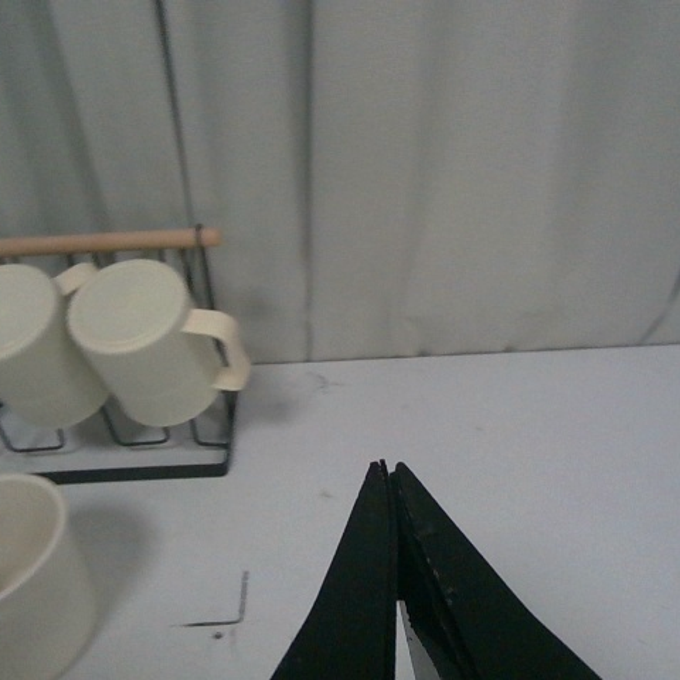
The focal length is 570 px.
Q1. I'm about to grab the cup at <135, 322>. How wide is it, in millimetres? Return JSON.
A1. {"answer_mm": 75}

